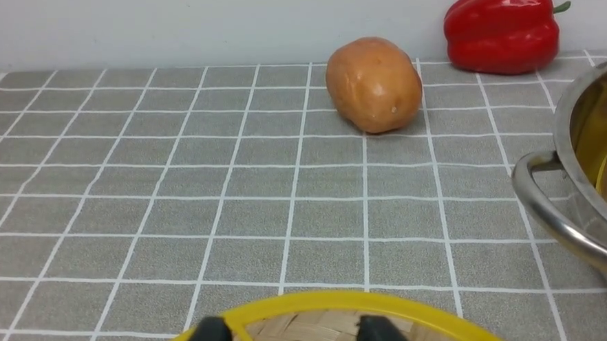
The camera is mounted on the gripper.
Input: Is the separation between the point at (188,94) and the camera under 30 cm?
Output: No.
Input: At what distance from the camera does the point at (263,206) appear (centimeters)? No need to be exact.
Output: Approx. 36 cm.
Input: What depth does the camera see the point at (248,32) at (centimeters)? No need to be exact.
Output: Approx. 50 cm.
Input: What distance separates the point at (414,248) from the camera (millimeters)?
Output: Approx. 331 mm.
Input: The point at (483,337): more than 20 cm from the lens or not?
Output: Yes.
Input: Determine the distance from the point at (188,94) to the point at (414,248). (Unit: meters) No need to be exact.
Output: Approx. 0.23 m.
